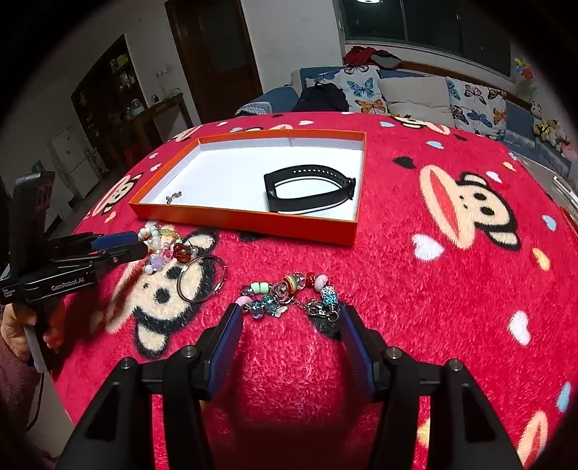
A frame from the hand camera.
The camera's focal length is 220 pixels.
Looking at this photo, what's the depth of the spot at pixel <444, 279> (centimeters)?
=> Close to 13.2 centimeters.
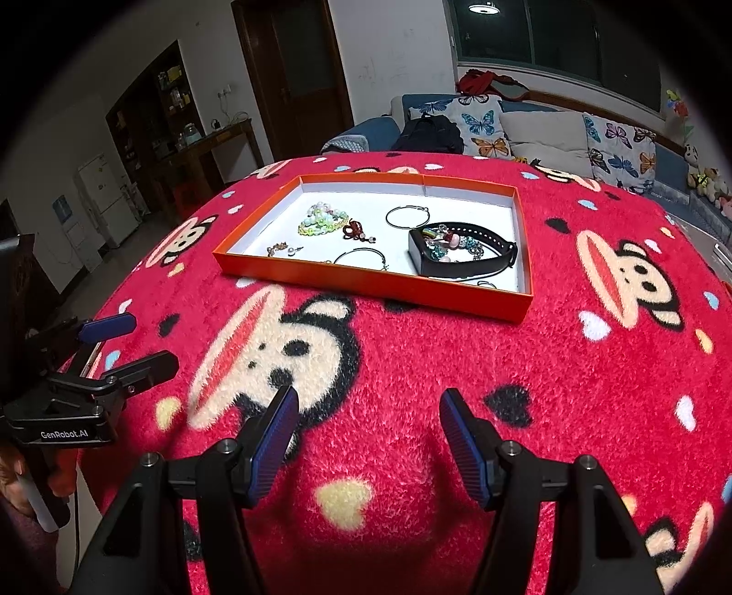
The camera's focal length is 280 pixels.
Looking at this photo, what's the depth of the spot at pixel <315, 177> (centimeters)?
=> Close to 32.2 centimeters.
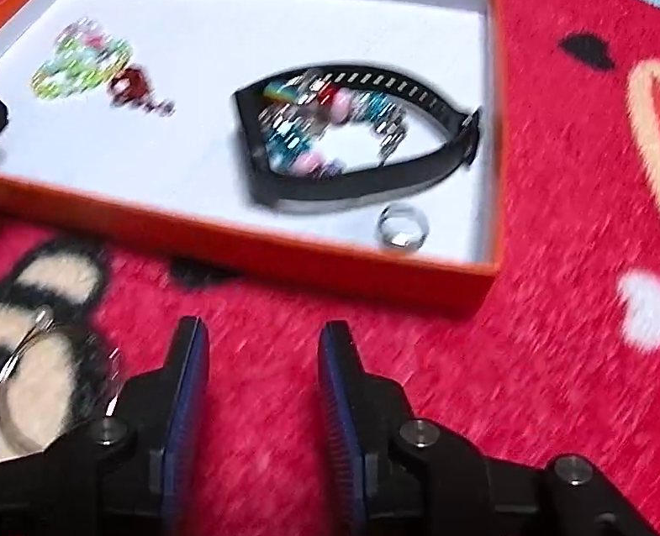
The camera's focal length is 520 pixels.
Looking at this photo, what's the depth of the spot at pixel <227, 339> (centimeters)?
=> Close to 14.7 centimeters.
